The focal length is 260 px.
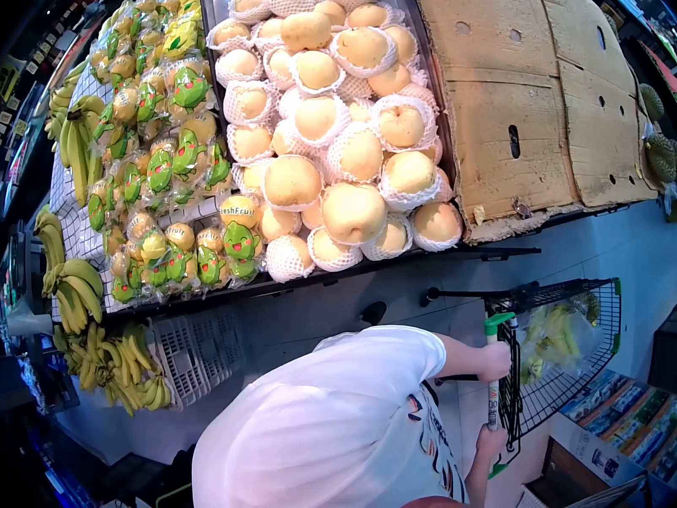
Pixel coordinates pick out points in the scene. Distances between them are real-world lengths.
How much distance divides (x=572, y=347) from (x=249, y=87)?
53.70 inches

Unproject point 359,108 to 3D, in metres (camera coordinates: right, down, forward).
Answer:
(0.034, -0.255, 0.406)

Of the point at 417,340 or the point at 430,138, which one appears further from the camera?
the point at 430,138

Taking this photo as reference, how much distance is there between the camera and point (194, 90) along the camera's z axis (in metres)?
0.314

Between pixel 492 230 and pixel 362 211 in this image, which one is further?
pixel 492 230

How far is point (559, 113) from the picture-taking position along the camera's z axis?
437 mm

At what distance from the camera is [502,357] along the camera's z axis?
464mm

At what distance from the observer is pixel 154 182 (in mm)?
392

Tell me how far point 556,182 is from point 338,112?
0.597 m

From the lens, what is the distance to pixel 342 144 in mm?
374

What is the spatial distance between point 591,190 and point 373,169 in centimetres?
66.7

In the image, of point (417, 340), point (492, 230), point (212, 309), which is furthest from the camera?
point (212, 309)

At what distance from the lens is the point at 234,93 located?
357 millimetres

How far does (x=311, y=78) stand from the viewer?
1.099ft

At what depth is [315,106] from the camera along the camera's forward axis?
358mm

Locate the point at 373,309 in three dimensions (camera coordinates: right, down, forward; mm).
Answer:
(197, 315, 1450)

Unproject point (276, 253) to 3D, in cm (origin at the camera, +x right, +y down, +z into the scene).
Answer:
(-11.5, -0.1, 47.4)

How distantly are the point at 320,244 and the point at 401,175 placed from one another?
18.8 cm

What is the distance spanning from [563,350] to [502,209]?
776 millimetres

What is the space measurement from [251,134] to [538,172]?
67.2 cm

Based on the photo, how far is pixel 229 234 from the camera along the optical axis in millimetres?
437

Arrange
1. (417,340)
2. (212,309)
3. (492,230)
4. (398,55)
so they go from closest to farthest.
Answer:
(417,340) < (398,55) < (492,230) < (212,309)
